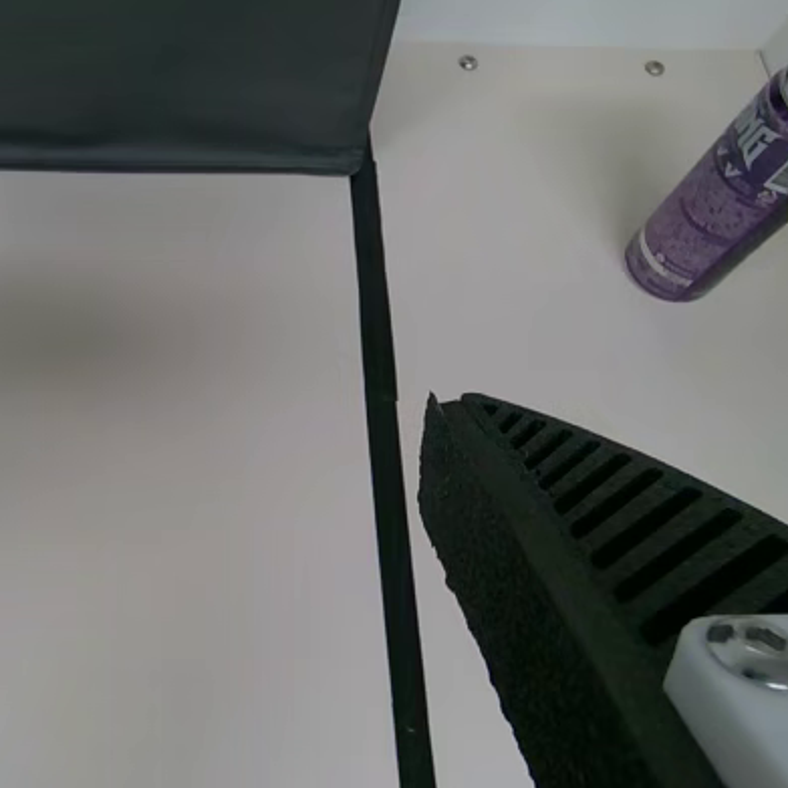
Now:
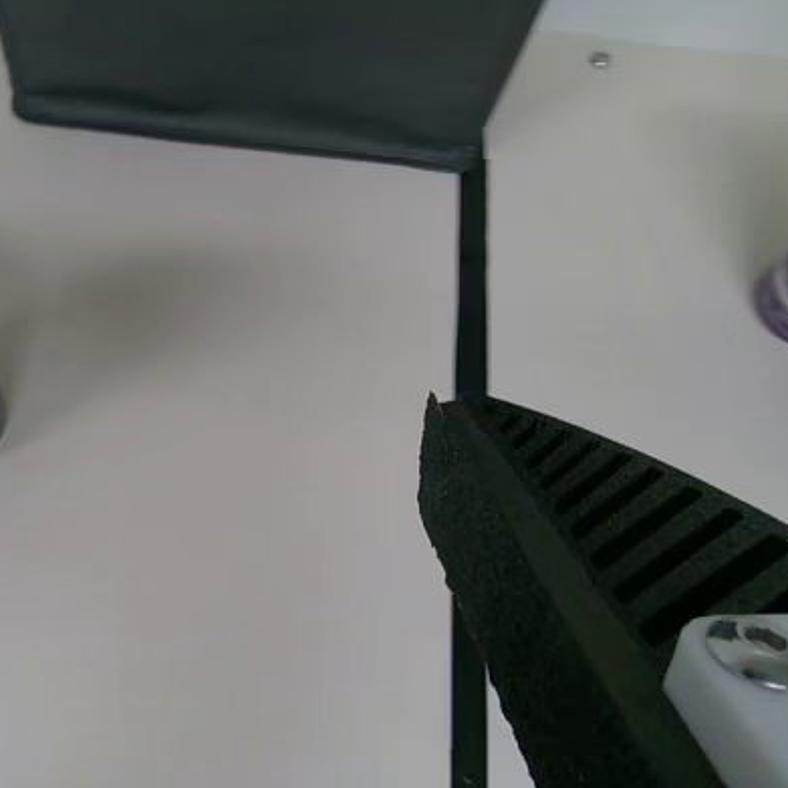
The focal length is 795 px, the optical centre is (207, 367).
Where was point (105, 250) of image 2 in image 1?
[26, 279]
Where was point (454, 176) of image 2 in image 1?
[345, 179]
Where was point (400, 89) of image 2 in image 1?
[283, 104]
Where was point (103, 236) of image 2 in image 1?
[23, 266]
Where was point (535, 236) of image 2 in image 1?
[424, 226]
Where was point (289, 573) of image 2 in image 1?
[228, 559]
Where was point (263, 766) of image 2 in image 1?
[221, 743]
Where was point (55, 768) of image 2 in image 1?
[22, 772]
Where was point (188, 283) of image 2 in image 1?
[107, 301]
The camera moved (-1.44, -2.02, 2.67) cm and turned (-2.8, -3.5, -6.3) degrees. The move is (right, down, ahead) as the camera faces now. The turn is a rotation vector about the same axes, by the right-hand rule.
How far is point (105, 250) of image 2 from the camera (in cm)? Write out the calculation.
Same point in image 1: (26, 279)
Lens distortion: small
With the camera's turn undone = (26, 279) rotated by (2.8, 3.5, 6.3) degrees = (88, 224)
Shift in y = 224 - 250 = -26 px
Pixels from centre = 224 - 367 = -143 px
Depth = (focal length * move down - pixels from centre * move ahead) / shift = (795 * (-2.02) - (-143) * 2.67) / (-26) = (-1605.9 - (-381.81)) / (-26) = -1224.09 / (-26) = 47.1 cm
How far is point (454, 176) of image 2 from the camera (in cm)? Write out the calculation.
Same point in image 1: (345, 179)
Lens distortion: small
With the camera's turn undone = (345, 179) rotated by (2.8, 3.5, 6.3) degrees = (420, 154)
Shift in x = 420 - 454 = -34 px
Pixels from centre = 420 - 207 = 213 px
Depth = (focal length * move right - pixels from centre * move ahead) / shift = (795 * (-1.44) - 213 * 2.67) / (-34) = (-1144.8 - 568.71) / (-34) = -1713.51 / (-34) = 50.4 cm
